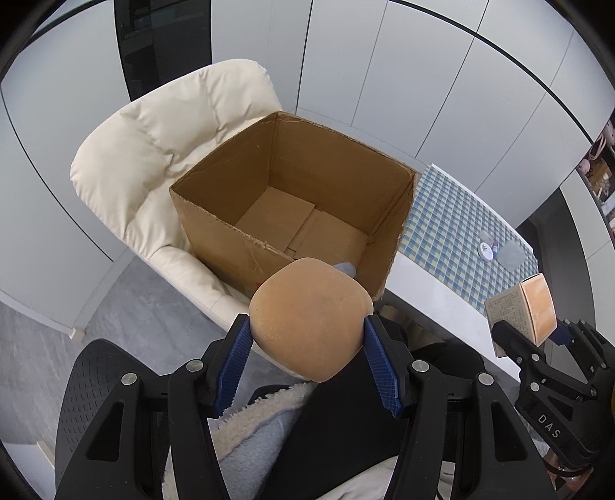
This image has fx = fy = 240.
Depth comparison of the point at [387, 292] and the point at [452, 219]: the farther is the point at [452, 219].
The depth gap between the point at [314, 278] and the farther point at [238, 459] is 9.2 cm.
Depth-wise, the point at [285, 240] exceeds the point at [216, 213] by 9.2 cm.
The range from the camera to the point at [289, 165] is 48.9 cm.
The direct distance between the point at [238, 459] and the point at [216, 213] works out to 39.7 cm.
